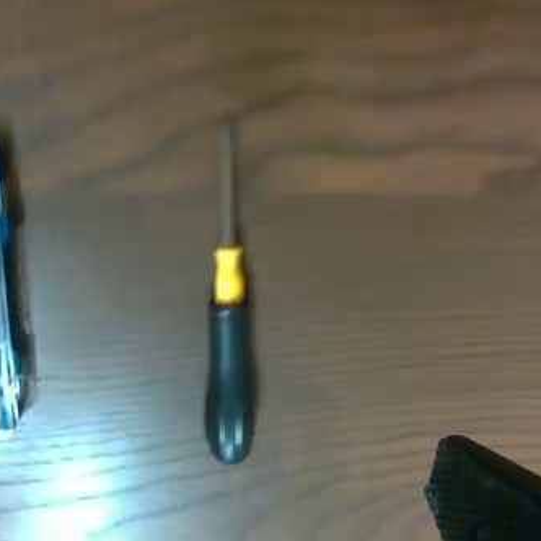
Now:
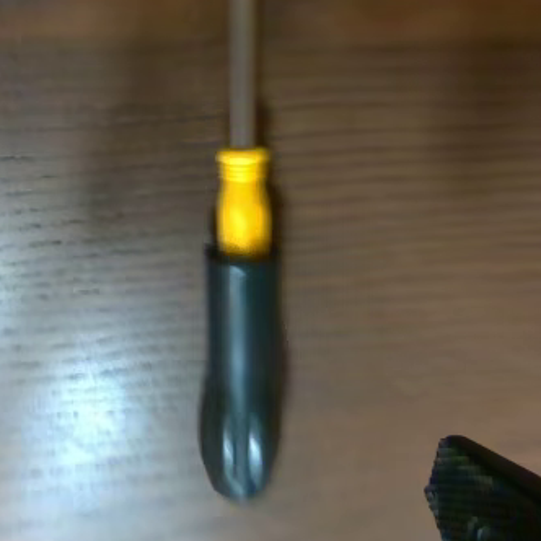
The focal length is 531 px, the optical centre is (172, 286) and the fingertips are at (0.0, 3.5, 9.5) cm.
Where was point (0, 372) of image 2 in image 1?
[79, 382]
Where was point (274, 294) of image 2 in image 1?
[247, 329]
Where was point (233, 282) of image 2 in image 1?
[223, 322]
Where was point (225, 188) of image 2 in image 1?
[218, 267]
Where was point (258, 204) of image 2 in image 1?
[236, 275]
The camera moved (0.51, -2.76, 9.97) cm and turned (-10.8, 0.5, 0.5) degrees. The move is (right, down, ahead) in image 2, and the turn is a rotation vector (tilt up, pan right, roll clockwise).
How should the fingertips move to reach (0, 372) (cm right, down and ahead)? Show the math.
In image 1: (79, 382)
Lens distortion: small
Without the rotation = (79, 382) rotated by (10.8, -0.5, -0.5) degrees = (76, 282)
Parallax in y = 282 − 372 = -90 px
Pixels from centre = 282 − 286 = -4 px
Depth = (focal length × move down − pixels from centre × move ahead) / parallax = (531 × (-2.76) − (-4) × 9.97) / (-90) = (-1465.56 − (-39.88)) / (-90) = -1425.68 / (-90) = 15.8 cm
Right of the camera = (x − centre x) × depth / focal length = (0 − 172) × 15.8 / 531 = -5.1 cm
Down from the camera = (y − centre y) × depth / focal length = (372 − 286) × 15.8 / 531 = 2.6 cm
Offset = (right, down, depth) − fingertips = (-5.1, 2.6, 15.8) − (0.0, 3.5, 9.5) = (-5.1, -0.9, 6.3) cm
If I closed now, would that point be between the fingertips? no
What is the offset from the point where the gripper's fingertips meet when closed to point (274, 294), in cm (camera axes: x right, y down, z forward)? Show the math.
In image 1: (247, 329)
Lens distortion: small
Without the rotation = (247, 329) rotated by (10.8, -0.5, -0.5) degrees = (242, 228)
Parallax in y = 228 − 294 = -66 px
Pixels from centre = 228 − 286 = -58 px
Depth = (focal length × move down − pixels from centre × move ahead) / parallax = (531 × (-2.76) − (-58) × 9.97) / (-66) = (-1465.56 − (-578.26)) / (-66) = -887.3 / (-66) = 13.4 cm
Right of the camera = (x − centre x) × depth / focal length = (274 − 172) × 13.4 / 531 = 2.6 cm
Down from the camera = (y − centre y) × depth / focal length = (294 − 286) × 13.4 / 531 = 0.2 cm
Offset = (right, down, depth) − fingertips = (2.6, 0.2, 13.4) − (0.0, 3.5, 9.5) = (2.6, -3.3, 3.9) cm
If I closed now, would that point be between the fingertips? no
